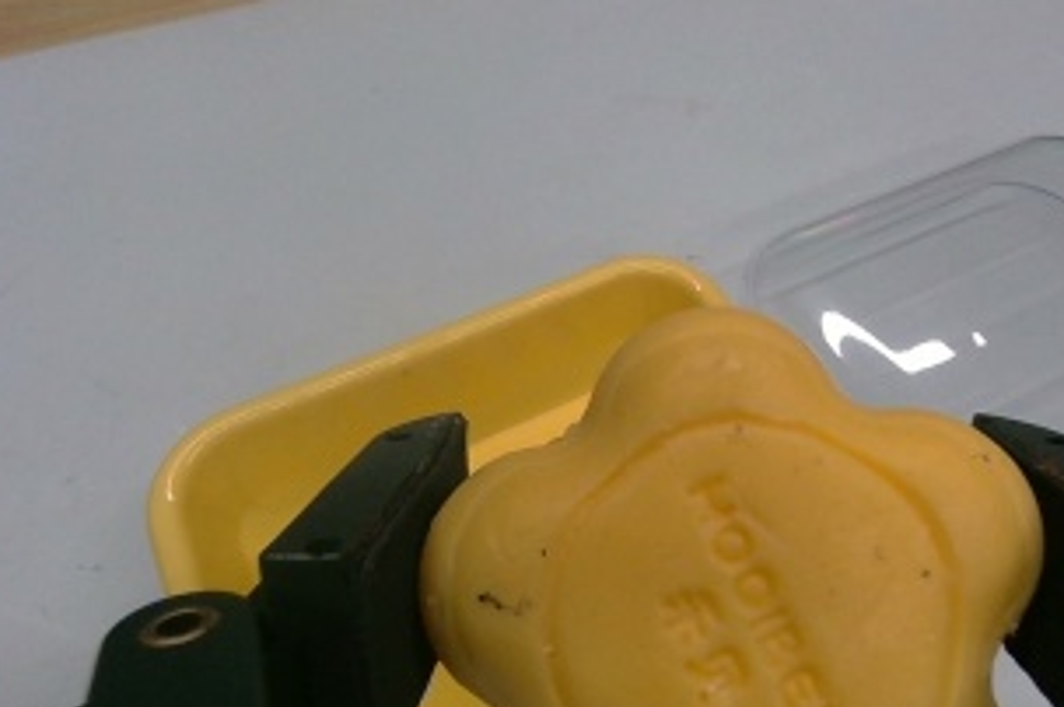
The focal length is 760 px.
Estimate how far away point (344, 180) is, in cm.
23.9
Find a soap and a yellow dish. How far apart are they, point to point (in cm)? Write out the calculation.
Soap: pixel (729, 575), depth ≈ 6.5 cm
Yellow dish: pixel (502, 369), depth ≈ 17.8 cm
Difference in the image plane ≈ 4.7 cm
Depth difference = 17.8 - 6.5 = 11.3 cm
Distance = √(difference in the image plane² + depth difference²) = √(4.7² + 11.3²) = 12.2 cm
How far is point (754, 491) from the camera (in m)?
0.066
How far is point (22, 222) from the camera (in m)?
0.224
